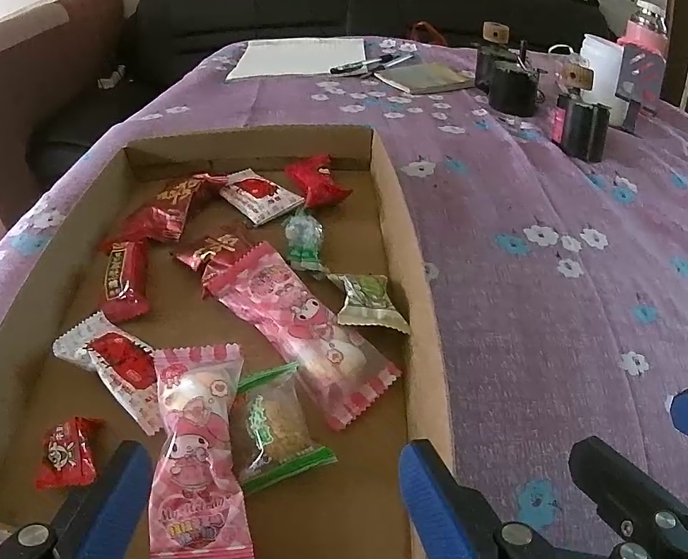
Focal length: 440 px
- Using depth, how far is the point at <476, 240> from the point at <442, 315>, in cm?
- Around 7.5 cm.
- Distance to the point at <305, 6> exceeds distance to the point at <3, 468> by how much, in cm?
- Something like 117.6 cm.
- How far is the point at <442, 315> from where the picture was taken, in cm?
- The camera is 23.6 cm from the point at <442, 315>.
- 40 cm: is the point at <476, 240> farther than that from the camera? (yes/no)
- No.
- Estimate the distance that separates the point at <305, 6> and the point at <3, 468>. Measure in cm.
- Estimated: 158.4 cm.
- Does the point at <405, 178> fall at a range of less than 70 cm from the camera? (yes/no)
- Yes.
